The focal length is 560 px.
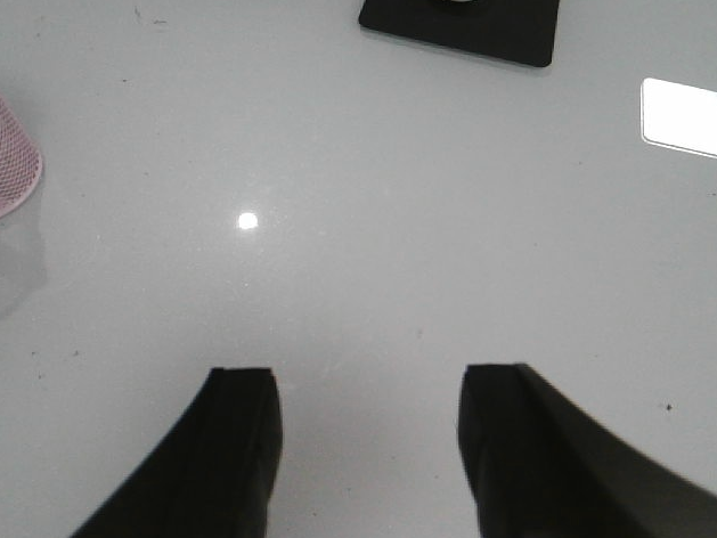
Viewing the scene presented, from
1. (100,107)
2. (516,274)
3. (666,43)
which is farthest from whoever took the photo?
(666,43)

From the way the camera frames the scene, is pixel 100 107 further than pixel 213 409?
Yes

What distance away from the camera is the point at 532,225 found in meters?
0.386

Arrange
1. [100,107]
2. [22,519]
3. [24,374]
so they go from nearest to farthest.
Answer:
[22,519] → [24,374] → [100,107]

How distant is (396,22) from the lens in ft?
1.548

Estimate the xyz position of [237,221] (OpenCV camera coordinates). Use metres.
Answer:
(-0.080, -0.031, 0.372)

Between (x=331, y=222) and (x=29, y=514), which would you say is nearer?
(x=29, y=514)

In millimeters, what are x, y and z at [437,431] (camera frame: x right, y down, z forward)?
(44, 91, 316)

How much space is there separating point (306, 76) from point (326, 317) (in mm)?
205

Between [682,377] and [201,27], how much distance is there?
430mm

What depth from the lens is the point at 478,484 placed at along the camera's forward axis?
0.100 metres

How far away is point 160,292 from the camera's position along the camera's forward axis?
345mm

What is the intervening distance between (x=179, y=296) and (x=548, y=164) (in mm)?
274

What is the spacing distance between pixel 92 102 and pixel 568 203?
13.82 inches

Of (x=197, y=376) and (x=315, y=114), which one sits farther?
(x=315, y=114)

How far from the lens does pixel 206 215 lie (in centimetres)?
37.2

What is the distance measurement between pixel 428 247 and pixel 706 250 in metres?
0.191

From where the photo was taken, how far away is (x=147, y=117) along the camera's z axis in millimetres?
408

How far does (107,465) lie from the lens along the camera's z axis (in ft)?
0.974

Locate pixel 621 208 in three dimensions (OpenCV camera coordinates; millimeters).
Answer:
(185, -43, 398)

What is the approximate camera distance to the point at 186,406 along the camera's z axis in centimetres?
31.4

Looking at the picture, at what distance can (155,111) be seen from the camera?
41.2 centimetres

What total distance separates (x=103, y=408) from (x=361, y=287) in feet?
0.531
